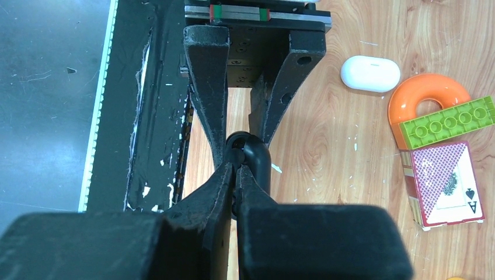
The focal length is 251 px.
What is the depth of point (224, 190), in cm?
9.8
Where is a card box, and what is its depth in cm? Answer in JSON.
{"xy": [446, 183], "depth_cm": 28.0}
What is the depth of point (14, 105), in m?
0.35
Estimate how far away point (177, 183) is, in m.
0.33
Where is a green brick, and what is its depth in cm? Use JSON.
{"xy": [448, 123], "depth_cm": 27.8}
